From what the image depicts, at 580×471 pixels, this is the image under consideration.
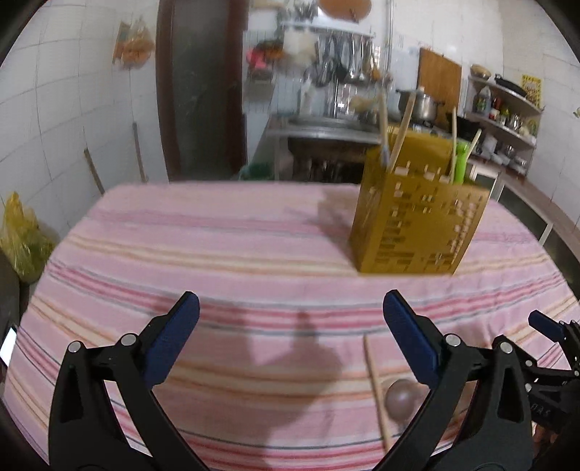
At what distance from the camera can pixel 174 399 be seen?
12.4cm

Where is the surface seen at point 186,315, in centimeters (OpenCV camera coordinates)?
(-4.8, 4.0, 9.1)

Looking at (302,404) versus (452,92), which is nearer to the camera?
(302,404)

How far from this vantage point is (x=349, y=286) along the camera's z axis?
23.4 centimetres

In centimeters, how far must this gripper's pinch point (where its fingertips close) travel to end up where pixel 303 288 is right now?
10.4

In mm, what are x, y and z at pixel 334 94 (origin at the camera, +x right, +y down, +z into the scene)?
(276, -844, 1175)

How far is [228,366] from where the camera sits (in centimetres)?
15.7

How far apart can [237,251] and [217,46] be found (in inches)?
58.02

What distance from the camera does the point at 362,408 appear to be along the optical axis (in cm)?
12.9

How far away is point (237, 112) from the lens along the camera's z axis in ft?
4.30

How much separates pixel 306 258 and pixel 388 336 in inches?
5.19

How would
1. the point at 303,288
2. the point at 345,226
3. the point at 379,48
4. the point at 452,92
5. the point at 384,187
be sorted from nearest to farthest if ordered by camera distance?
the point at 384,187, the point at 303,288, the point at 345,226, the point at 379,48, the point at 452,92

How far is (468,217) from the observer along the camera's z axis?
200 millimetres

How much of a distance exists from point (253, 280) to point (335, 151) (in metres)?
0.92

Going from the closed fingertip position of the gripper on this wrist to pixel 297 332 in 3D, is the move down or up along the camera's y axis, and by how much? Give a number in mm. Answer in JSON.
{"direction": "down", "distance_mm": 57}

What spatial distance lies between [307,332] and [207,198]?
0.921 feet

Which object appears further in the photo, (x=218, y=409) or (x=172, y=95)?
(x=172, y=95)

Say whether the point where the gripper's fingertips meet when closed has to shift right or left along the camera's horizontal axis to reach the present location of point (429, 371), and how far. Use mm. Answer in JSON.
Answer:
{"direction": "right", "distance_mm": 49}

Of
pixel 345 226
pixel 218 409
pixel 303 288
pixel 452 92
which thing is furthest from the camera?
pixel 452 92

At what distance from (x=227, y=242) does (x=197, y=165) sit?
148.2 cm

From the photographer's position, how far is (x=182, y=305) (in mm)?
91

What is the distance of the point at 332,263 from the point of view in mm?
261

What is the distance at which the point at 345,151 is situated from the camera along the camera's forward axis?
1004mm

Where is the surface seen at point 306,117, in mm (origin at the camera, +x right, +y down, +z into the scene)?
(96, -651, 1172)

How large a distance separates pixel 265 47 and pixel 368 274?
4.473 ft

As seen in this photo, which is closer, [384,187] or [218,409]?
[218,409]

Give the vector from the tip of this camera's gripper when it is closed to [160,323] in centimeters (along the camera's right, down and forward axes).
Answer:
(-5.2, 0.3, -5.7)
